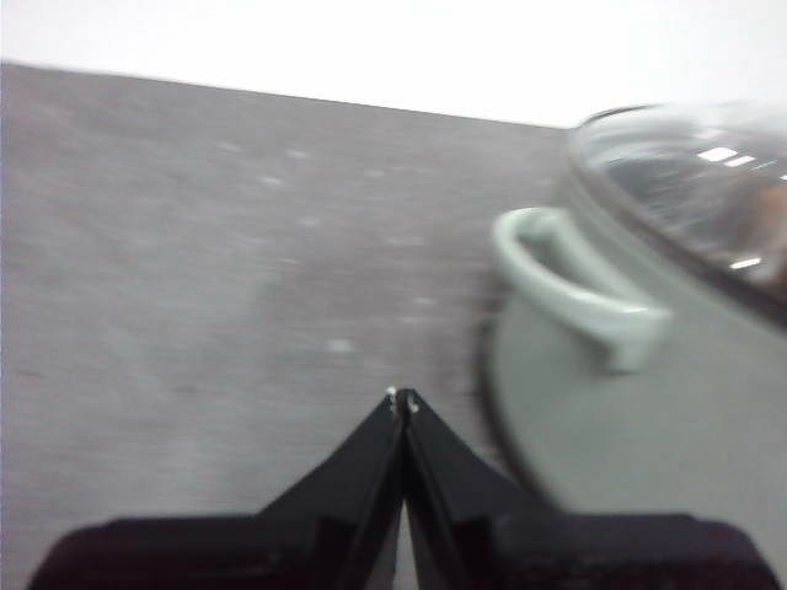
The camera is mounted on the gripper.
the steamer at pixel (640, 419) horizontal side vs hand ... right
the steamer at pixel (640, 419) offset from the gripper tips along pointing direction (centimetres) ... 4.7
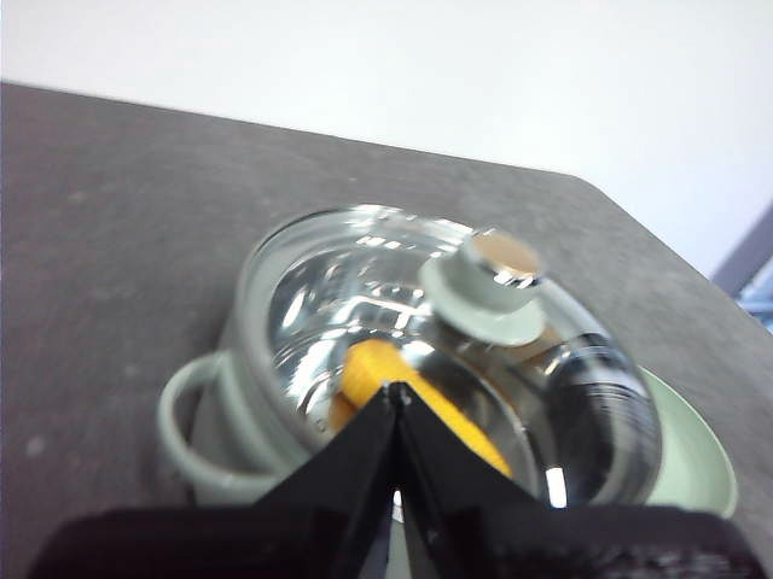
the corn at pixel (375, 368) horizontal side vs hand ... left
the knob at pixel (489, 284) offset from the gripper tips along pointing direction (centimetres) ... 12.8
